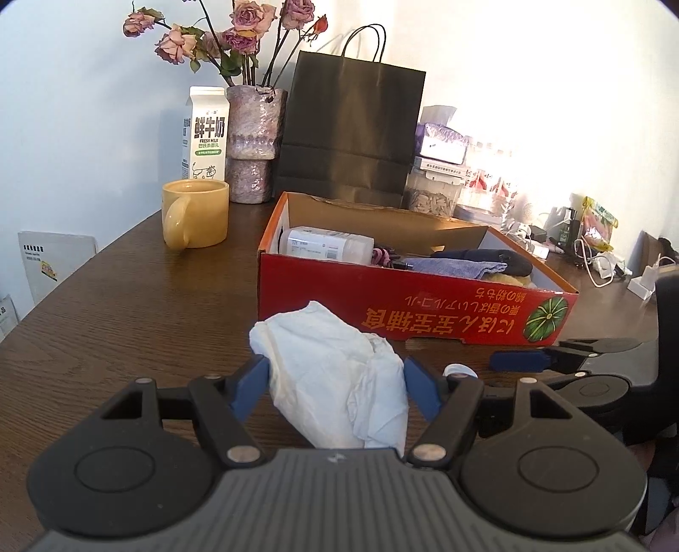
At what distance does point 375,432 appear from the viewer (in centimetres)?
12.7

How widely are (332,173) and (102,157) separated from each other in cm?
63.0

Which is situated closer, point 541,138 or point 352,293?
point 352,293

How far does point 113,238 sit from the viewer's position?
2.413 feet

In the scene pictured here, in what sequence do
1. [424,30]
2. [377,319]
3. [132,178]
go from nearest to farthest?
1. [377,319]
2. [424,30]
3. [132,178]

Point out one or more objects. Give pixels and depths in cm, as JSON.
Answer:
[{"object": "black paper bag", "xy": [351, 128], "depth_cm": 56.3}, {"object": "yellow mug", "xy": [195, 212], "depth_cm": 36.2}, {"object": "milk carton", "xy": [206, 131], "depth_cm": 49.0}, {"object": "crumpled white cloth", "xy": [335, 377], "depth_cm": 14.1}, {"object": "box", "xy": [381, 297], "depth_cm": 25.1}]

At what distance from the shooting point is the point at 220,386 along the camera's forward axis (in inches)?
3.91

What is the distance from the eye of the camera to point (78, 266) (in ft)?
2.466

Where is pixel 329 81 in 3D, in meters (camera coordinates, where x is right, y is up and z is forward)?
(-0.014, 0.389, 0.521)

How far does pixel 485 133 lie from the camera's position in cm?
66.4

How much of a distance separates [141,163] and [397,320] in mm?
750

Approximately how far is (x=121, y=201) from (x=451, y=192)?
2.700 ft

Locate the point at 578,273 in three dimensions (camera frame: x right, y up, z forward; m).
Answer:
(0.587, 0.025, 0.608)

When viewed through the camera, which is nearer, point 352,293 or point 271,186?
point 352,293

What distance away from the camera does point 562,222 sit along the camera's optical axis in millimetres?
750

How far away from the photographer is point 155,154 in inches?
25.42

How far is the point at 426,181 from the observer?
0.601 metres

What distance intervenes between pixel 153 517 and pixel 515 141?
90.7 centimetres
